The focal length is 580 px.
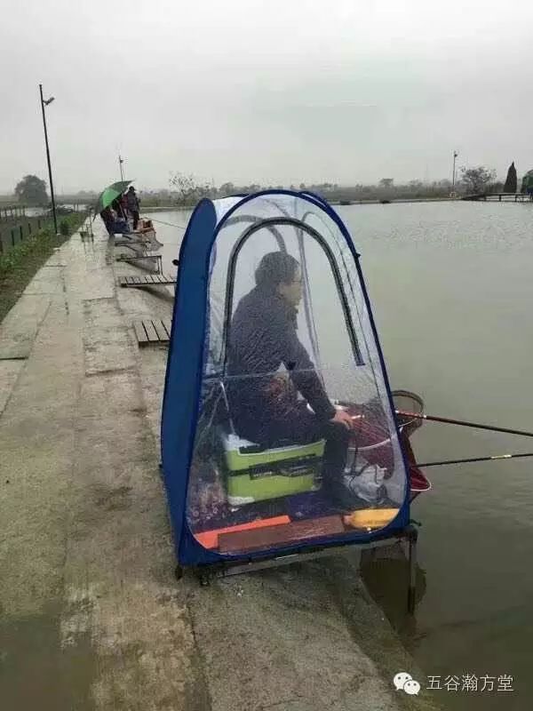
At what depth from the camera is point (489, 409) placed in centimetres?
662

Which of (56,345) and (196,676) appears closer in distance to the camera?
(196,676)

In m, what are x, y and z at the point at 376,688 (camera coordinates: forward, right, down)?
(2.51, 0.47, 1.44)

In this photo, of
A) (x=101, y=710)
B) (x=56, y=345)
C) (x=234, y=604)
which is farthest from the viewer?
(x=56, y=345)

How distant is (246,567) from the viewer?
2.95m

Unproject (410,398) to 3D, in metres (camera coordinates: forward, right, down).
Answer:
(4.02, 1.00, 0.30)

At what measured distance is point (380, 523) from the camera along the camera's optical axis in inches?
122

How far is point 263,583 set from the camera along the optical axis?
123 inches

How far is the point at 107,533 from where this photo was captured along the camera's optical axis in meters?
3.57

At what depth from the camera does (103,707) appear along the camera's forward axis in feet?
7.86

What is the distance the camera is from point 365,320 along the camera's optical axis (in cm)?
306

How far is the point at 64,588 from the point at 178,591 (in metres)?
0.62

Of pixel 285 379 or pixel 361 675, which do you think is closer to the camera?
pixel 361 675

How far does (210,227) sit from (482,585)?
9.35 ft

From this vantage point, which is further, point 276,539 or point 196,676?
point 276,539

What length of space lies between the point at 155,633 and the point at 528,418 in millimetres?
5005

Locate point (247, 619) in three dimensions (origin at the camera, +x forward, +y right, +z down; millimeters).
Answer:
(2844, -93, 1293)

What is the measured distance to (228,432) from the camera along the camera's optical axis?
3.00 meters

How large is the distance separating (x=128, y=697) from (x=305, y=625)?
0.89 meters

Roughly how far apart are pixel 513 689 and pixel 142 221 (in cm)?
1822

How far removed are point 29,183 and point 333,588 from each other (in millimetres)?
84897

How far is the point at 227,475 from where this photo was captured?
2.98 meters

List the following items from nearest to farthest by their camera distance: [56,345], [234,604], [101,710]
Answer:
[101,710], [234,604], [56,345]
